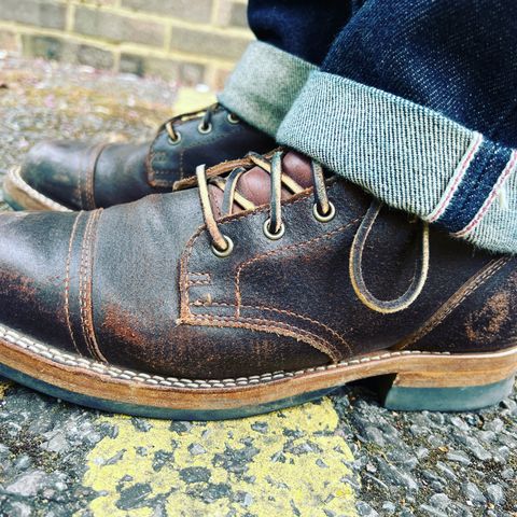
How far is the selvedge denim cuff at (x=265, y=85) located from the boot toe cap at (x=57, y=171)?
Straight line: 16.5 cm.
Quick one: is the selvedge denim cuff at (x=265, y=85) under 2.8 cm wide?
No.
